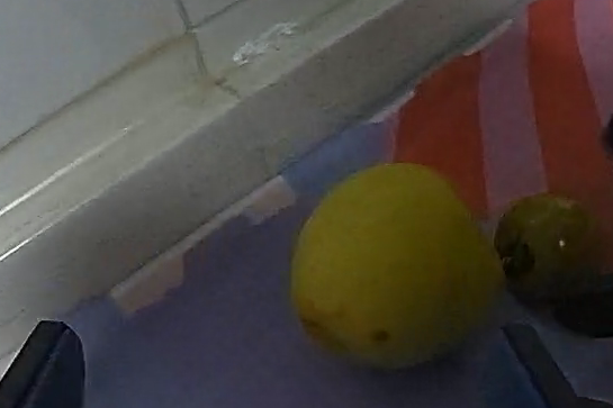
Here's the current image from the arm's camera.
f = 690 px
| width (the yellow-green fruit at pixel (391,274)) | 4.5 centimeters |
